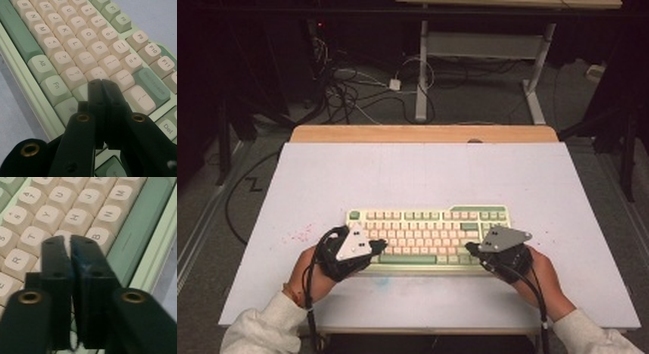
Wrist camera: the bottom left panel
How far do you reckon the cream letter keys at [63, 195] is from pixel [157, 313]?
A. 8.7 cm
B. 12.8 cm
B.
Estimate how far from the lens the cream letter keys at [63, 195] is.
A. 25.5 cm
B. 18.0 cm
B.
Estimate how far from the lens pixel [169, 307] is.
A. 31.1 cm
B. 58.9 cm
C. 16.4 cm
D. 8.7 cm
C.
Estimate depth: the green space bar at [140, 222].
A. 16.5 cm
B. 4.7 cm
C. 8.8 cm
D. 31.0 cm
A.
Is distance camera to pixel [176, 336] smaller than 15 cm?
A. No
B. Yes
B.
